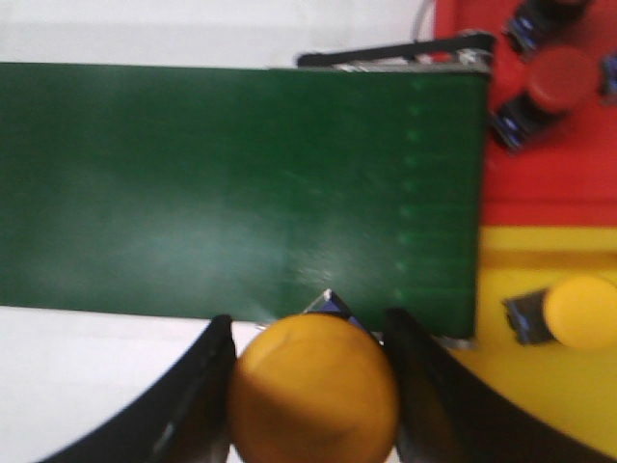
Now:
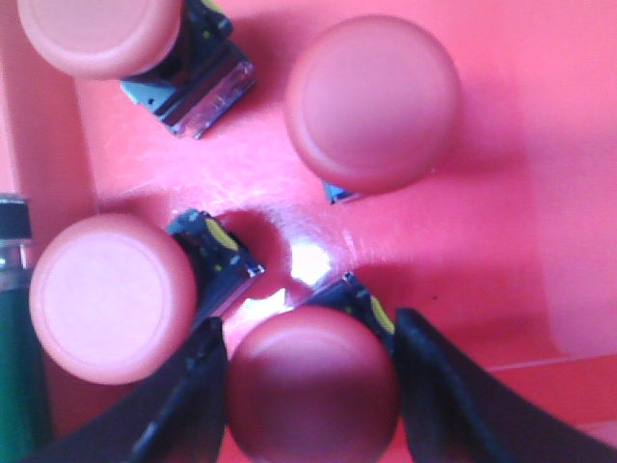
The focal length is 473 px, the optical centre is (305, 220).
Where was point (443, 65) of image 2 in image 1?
out of view
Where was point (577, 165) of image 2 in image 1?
out of view
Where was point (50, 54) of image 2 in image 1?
out of view
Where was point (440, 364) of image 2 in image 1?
on the gripper
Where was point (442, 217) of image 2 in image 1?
out of view
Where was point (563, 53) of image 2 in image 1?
out of view
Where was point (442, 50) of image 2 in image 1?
out of view
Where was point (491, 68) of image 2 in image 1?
out of view
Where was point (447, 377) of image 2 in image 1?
on the gripper
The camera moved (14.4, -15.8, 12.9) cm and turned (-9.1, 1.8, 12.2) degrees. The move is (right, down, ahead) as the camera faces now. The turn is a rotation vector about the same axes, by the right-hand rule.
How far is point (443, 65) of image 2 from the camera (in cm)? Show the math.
In image 1: out of view, so can't triangulate
Depth by eye ≈ 10.1 cm
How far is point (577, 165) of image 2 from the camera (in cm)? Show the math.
In image 1: out of view, so can't triangulate
Depth by eye ≈ 17.2 cm
